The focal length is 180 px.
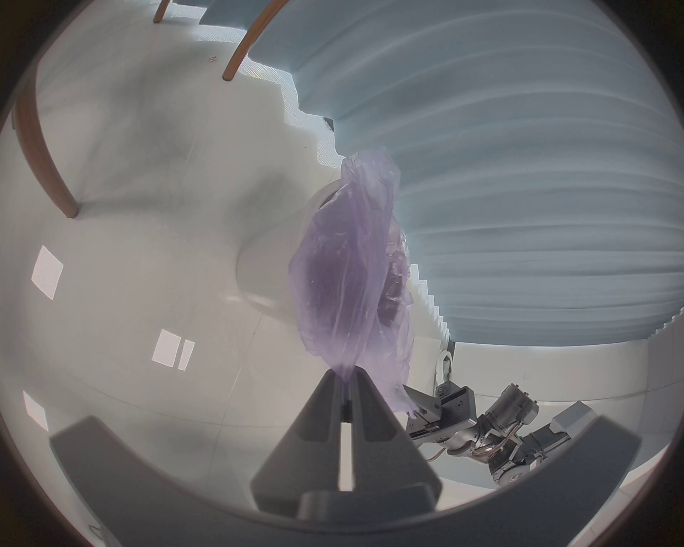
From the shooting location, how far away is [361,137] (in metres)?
0.428

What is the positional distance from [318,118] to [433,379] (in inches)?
82.35

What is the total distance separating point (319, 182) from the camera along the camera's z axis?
488mm

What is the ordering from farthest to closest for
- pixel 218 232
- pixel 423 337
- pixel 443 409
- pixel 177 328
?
pixel 423 337, pixel 218 232, pixel 177 328, pixel 443 409

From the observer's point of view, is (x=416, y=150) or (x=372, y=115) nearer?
(x=372, y=115)

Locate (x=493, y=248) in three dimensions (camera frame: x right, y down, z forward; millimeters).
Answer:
(627, -106, 626)

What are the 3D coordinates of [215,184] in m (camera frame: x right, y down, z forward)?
(-0.241, -0.170, 0.285)

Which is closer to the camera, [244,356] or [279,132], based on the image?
[244,356]

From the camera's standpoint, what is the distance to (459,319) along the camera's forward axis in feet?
4.409

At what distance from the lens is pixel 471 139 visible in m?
0.374

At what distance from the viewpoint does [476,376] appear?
1.586m

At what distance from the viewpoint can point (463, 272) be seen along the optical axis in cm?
84.0

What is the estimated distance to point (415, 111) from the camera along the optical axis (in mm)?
323

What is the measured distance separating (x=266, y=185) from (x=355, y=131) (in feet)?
0.973

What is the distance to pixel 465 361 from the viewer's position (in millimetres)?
1730

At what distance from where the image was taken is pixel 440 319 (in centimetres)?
151.2

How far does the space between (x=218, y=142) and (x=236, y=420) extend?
22.27 inches

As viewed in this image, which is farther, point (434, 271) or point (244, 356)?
point (434, 271)

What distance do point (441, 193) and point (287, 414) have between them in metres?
0.829

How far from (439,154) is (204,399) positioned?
817 millimetres

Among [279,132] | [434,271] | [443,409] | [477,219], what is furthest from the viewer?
[434,271]

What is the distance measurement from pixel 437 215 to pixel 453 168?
223mm

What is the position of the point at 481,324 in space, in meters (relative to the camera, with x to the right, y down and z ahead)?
(1.150, 0.415, 1.264)
